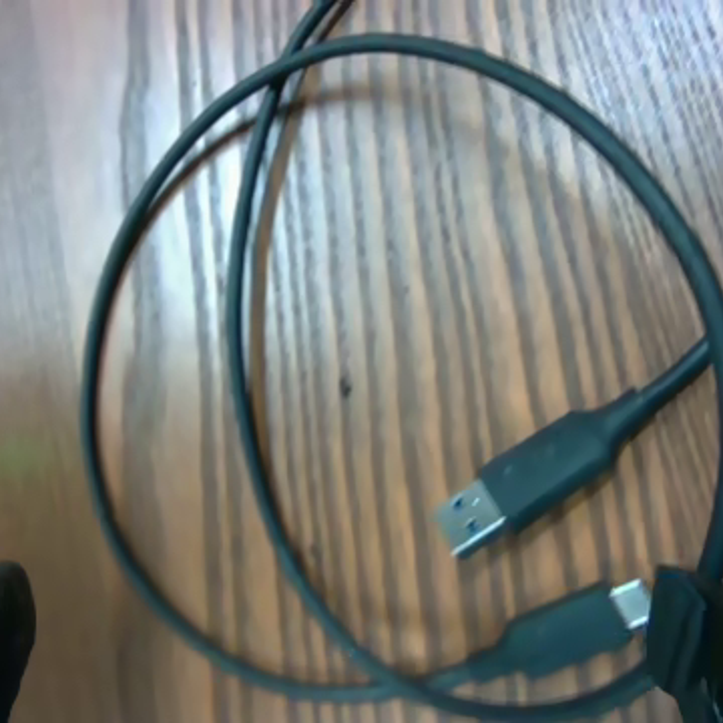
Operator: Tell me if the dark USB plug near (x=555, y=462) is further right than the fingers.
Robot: Yes
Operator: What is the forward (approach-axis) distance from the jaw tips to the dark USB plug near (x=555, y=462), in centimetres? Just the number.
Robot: 3.7
